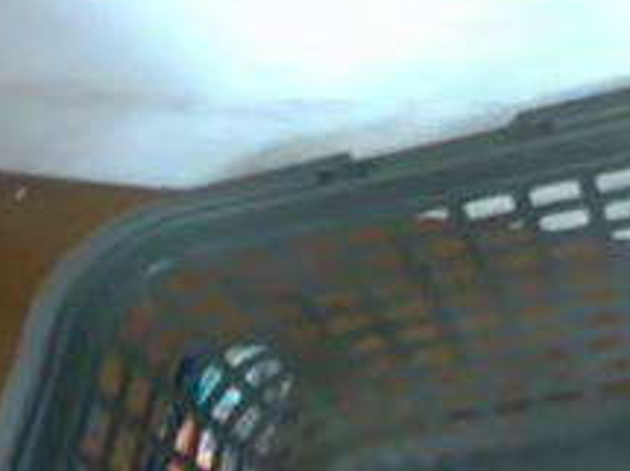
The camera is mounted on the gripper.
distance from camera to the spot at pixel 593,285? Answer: Roughly 55.0cm.
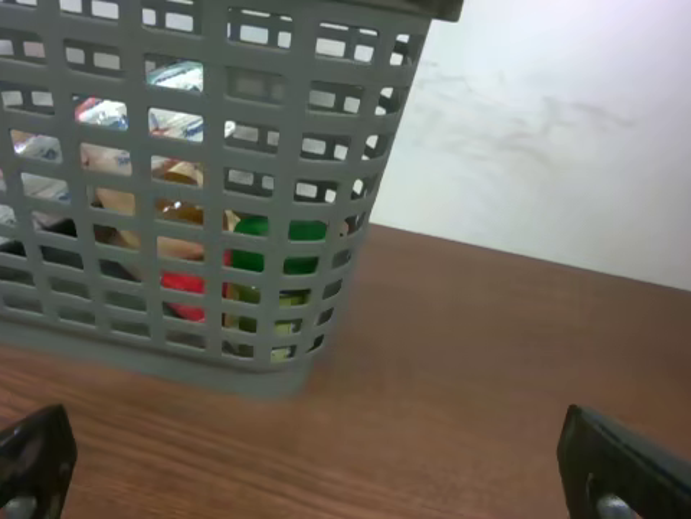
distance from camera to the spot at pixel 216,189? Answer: Roughly 22.9cm.
